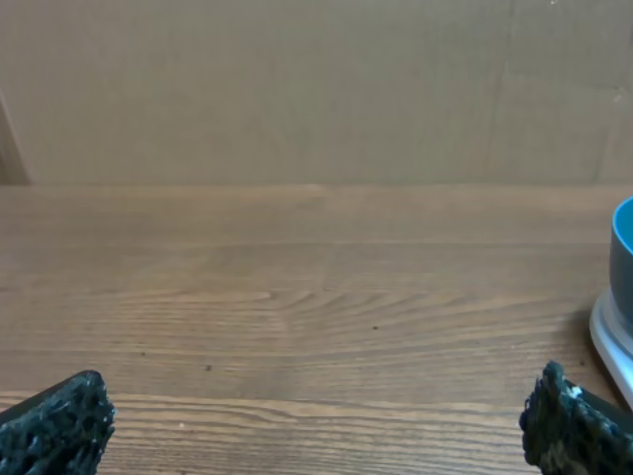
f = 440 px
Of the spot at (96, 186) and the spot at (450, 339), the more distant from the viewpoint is the spot at (96, 186).
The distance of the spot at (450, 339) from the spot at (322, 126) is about 351 millimeters.
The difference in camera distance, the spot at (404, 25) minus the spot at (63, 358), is 174 millimeters.
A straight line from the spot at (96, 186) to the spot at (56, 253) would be 194 millimeters long.
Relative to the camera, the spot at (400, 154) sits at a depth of 600 millimeters.
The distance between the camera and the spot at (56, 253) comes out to 497 millimeters.
